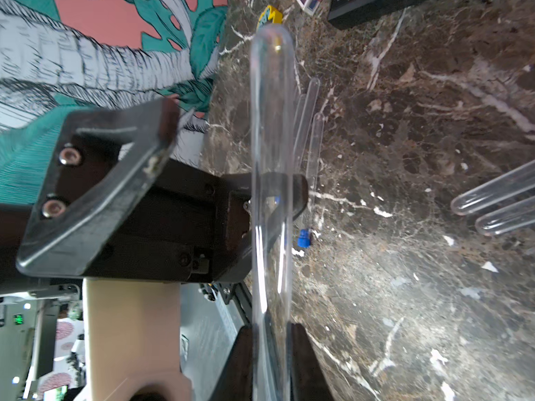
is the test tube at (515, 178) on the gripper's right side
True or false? true
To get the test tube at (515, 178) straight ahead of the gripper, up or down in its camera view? up
